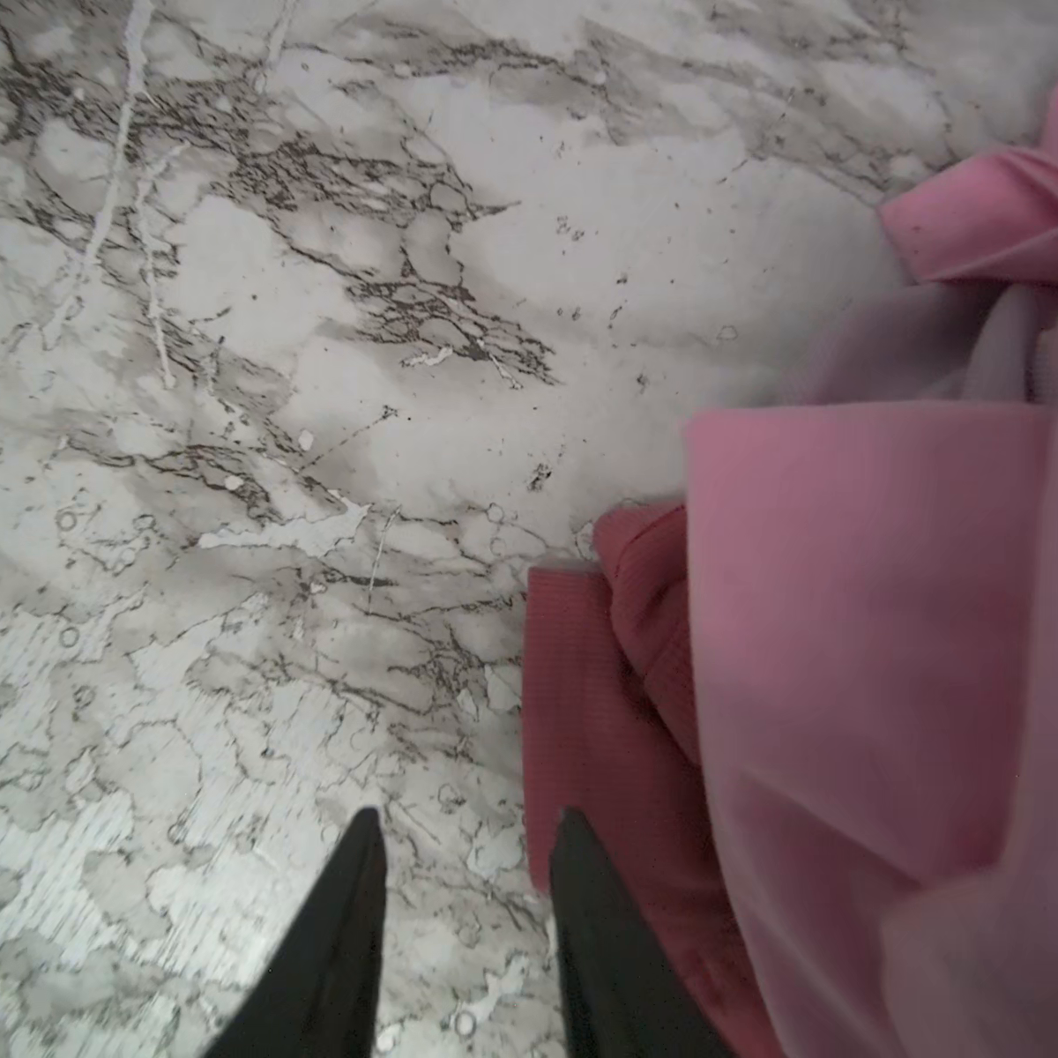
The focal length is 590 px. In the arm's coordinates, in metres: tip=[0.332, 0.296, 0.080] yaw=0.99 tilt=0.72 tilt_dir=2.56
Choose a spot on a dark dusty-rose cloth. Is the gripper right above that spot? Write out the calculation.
Dark dusty-rose cloth: pixel (606, 698)
Where the gripper would land: (468, 776)
Offset right in the image: about 0.033 m
Offset up in the image: about 0.018 m
Image right, in the arm's axes = (cos(yaw), sin(yaw)) = (cos(0.99), sin(0.99)) = (0.549, 0.836)
Image up, in the arm's axes = (-sin(yaw), cos(yaw)) = (-0.836, 0.549)
Move = offset right * image right + offset up * image up = 0.033 * (0.549, 0.836) + 0.018 * (-0.836, 0.549) = (0.003, 0.037) m
New position = tip + move = (0.332, 0.296) + (0.003, 0.037) = (0.335, 0.333) m
Length of the move = sqrt(0.003^2 + 0.037^2) = 0.037 m
Lined up (within 0.02 m)? 0.037 >= 0.02, so no
